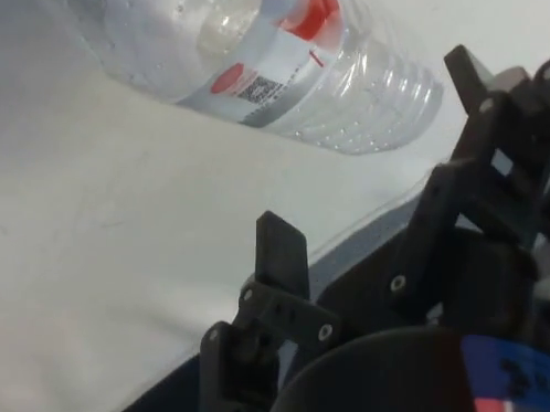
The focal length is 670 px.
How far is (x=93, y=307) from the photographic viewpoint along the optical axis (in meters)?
0.465

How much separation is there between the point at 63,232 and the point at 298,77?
0.619ft

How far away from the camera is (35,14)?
239 mm

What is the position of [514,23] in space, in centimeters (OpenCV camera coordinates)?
(14.6, -11.1, 41.7)

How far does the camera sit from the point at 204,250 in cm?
47.5

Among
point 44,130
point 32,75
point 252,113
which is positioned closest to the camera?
point 252,113

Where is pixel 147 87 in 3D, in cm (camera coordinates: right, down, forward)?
(-3.9, -3.6, 21.1)

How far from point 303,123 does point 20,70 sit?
0.352 ft

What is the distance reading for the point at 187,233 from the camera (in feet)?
1.442

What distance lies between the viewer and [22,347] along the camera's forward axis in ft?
1.515

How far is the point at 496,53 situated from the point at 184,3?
304 mm

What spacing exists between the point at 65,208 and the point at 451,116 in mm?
281

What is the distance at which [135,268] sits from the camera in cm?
44.5

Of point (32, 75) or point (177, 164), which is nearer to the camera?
point (32, 75)

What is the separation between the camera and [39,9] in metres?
0.238

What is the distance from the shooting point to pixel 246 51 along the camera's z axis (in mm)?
209

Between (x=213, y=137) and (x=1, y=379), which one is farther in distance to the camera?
(x=1, y=379)

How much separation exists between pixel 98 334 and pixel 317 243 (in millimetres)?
196

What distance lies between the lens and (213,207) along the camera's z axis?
42.6cm

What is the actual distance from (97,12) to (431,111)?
0.586 feet

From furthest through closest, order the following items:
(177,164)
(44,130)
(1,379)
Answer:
(1,379), (177,164), (44,130)

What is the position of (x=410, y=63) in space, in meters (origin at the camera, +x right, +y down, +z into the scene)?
(0.058, -0.061, 0.290)

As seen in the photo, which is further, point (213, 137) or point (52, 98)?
point (213, 137)
